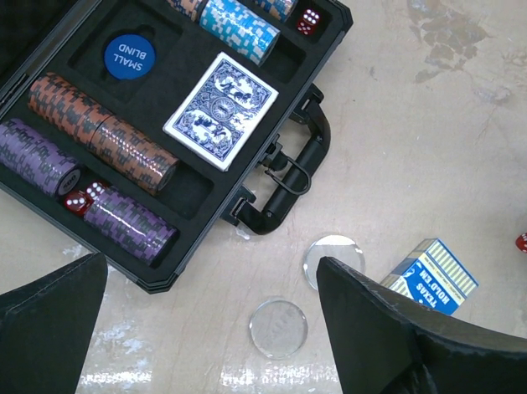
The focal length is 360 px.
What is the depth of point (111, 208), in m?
0.30
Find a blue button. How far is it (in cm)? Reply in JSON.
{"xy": [129, 54], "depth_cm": 34.7}
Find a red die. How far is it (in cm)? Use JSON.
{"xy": [309, 20], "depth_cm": 35.9}
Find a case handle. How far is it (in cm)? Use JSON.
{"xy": [262, 221], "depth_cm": 34.9}
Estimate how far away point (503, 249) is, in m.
0.40
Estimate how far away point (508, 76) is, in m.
0.43
